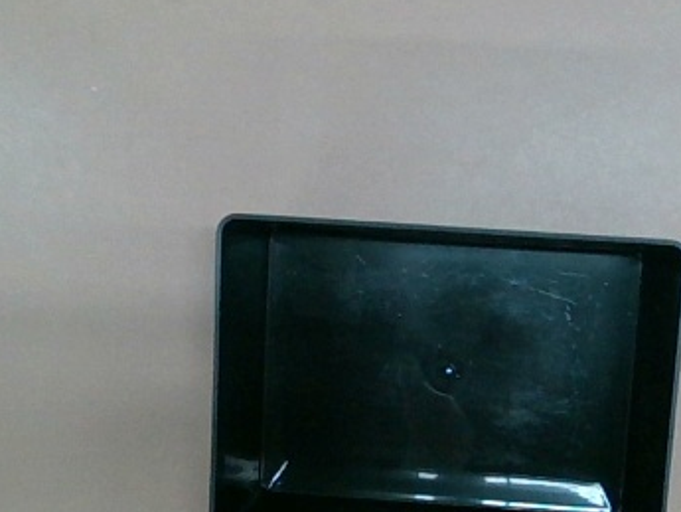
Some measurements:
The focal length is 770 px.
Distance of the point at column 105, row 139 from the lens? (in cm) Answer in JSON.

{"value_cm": 66}

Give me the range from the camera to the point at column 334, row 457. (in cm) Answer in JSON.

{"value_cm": 64}

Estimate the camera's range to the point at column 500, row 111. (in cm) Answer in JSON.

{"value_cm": 60}

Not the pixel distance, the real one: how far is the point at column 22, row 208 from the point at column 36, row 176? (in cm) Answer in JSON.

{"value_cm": 3}

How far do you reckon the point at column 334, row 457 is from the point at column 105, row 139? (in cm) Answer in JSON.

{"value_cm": 32}

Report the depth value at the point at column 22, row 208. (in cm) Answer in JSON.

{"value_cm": 68}

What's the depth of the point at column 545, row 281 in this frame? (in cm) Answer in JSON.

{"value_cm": 60}

